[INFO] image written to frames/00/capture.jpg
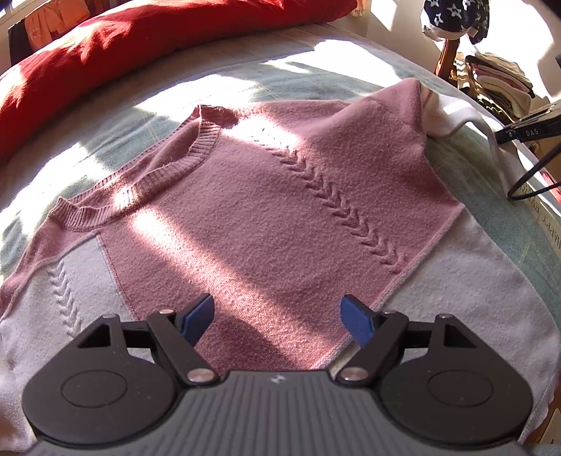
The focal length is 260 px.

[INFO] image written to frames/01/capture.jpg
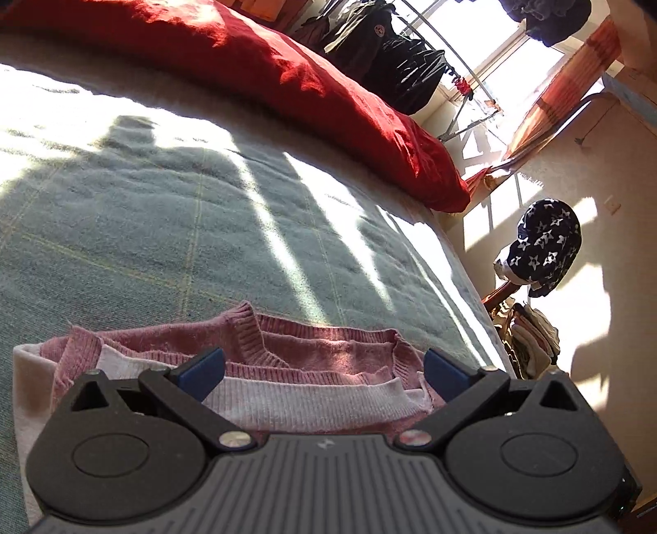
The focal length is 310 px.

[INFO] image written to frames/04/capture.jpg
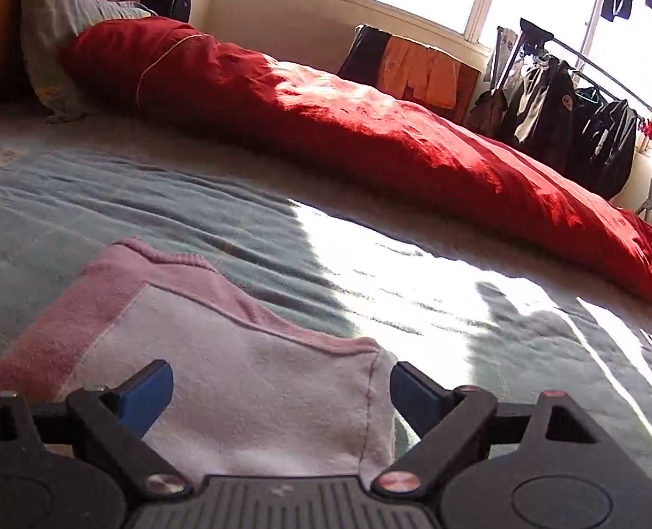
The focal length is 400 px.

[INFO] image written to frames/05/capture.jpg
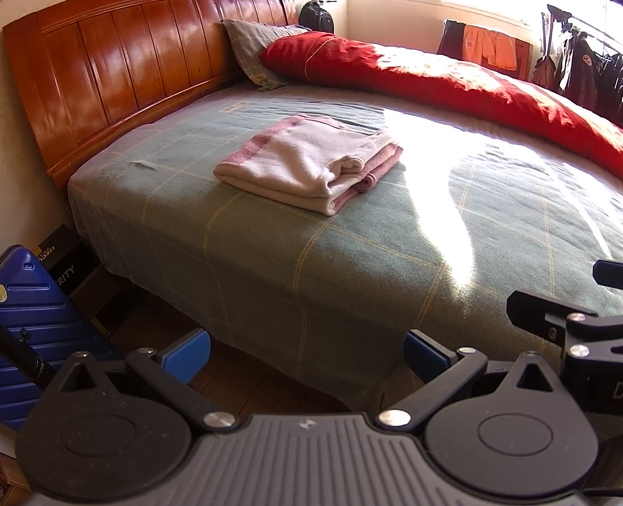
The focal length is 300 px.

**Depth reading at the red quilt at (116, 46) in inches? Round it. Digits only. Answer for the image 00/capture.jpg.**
12

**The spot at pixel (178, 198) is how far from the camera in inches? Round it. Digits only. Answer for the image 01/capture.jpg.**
11

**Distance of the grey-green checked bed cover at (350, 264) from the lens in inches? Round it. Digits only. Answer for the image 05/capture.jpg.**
13

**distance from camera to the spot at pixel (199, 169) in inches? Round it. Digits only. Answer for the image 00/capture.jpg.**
9

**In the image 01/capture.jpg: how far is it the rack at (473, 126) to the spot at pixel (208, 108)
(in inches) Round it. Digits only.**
88

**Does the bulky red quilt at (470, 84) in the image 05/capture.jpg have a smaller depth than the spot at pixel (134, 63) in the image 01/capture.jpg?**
No

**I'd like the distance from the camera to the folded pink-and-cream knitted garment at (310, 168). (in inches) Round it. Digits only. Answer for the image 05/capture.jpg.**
16

